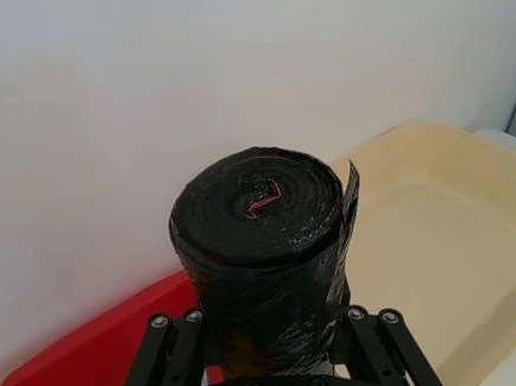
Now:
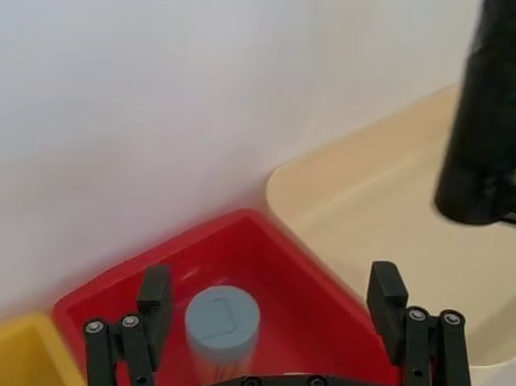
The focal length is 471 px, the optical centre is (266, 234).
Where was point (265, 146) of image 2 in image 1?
hidden
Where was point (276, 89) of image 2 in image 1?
[216, 147]
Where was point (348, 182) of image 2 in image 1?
hidden
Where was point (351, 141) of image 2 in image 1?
hidden
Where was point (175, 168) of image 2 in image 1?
[119, 233]
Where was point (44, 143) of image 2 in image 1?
out of view
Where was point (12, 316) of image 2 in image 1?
out of view
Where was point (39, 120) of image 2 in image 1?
out of view
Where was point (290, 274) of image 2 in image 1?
hidden
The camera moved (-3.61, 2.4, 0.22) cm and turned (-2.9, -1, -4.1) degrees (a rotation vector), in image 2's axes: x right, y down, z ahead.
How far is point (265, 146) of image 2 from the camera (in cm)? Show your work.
In image 1: hidden, so can't triangulate
Depth by eye ≈ 41.1 cm
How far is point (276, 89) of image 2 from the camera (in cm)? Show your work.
In image 1: (216, 147)
Lens distortion: small
Corrected for the turn = (216, 147) rotated by (2.9, 1, 4.1) degrees = (231, 119)
Parallax in x = 231 − 276 = -45 px
Pixels from centre = 231 − 266 = -35 px
Depth = (focal length × move right − pixels from centre × move ahead) ÷ parallax = (471 × (-3.61) − (-35) × 0.22) ÷ (-45) = (-1700.31 − (-7.7)) ÷ (-45) = -1692.61 ÷ (-45) = 37.6 cm
